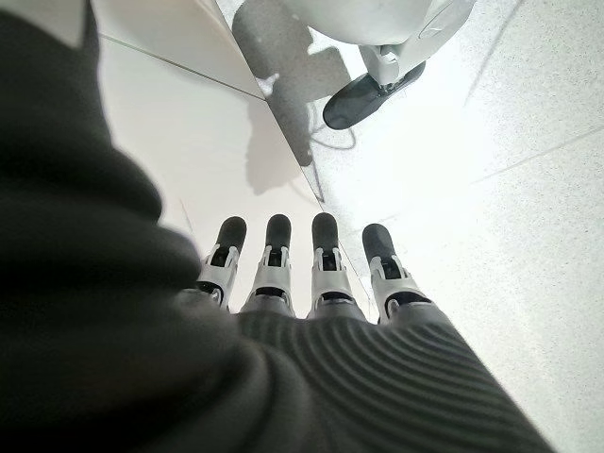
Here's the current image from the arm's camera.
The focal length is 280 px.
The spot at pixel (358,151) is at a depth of 0.545 metres.
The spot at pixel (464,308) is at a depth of 0.567 metres.
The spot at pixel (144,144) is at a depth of 0.166 metres.
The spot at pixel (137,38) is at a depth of 0.205 metres.
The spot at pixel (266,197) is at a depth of 0.295 metres.
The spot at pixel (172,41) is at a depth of 0.251 metres.
